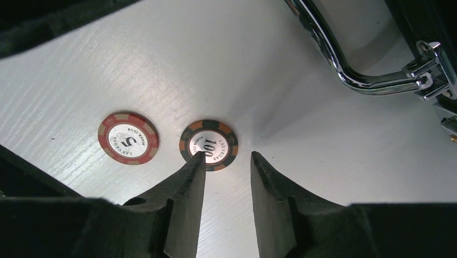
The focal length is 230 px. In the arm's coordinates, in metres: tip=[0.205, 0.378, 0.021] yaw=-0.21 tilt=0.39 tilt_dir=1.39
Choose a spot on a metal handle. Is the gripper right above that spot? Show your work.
Metal handle: pixel (407, 80)
Spot straight below the gripper: (228, 146)
Error right in the image ≈ 0.087 m
Error up in the image ≈ 0.054 m
Image right, in the arm's axes = (cos(yaw), sin(yaw)) = (cos(-0.21), sin(-0.21)) = (0.978, -0.208)
Image up, in the arm's axes = (-sin(yaw), cos(yaw)) = (0.208, 0.978)
Move = error right × image right + error up × image up = 0.087 × (0.978, -0.208) + 0.054 × (0.208, 0.978) = (0.096, 0.035) m
Target = tip + move = (0.205, 0.378) + (0.096, 0.035) = (0.301, 0.413) m
Distance to move = √(0.096² + 0.035²) = 0.102 m
Lined up (within 0.02 m)? 0.102 ≥ 0.02, so no
